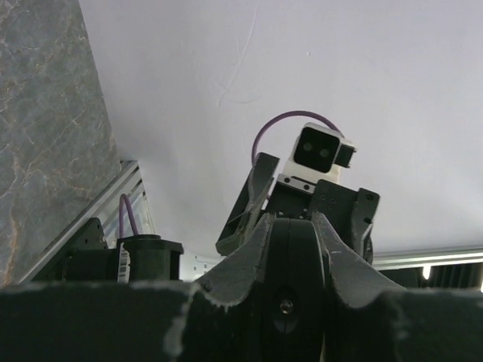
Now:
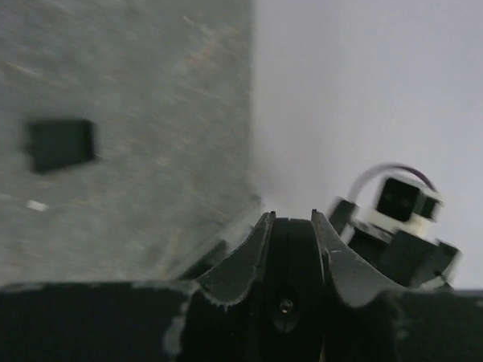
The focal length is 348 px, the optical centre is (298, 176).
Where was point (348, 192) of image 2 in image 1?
[227, 137]
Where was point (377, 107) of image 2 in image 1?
[239, 41]
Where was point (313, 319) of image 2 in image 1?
on the gripper
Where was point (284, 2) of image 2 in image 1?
out of view
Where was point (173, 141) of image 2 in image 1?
out of view
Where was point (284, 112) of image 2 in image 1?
[136, 59]
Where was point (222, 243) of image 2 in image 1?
[89, 222]
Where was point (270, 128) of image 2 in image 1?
[123, 80]
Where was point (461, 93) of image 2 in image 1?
[322, 16]
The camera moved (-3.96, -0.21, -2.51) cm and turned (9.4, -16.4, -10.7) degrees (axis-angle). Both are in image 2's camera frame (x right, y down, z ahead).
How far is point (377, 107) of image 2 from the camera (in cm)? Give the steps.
Match in image 1: (239, 41)
Lens distortion: small
With the camera's turn undone = (239, 41) rotated by (-9.4, 16.4, 10.7) degrees = (359, 104)
Shift in x = 359 - 377 = -18 px
Pixels from centre = 359 - 298 = 61 px
Depth = (focal length * move right - pixels from centre * move ahead) / shift = (348 * (-3.96) - 61 * (-2.51)) / (-18) = (-1378.08 - (-153.11)) / (-18) = -1224.97 / (-18) = 68.1 cm
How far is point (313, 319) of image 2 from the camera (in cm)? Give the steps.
Match in image 1: it moves with the camera, so can't triangulate
Depth: about 7.8 cm
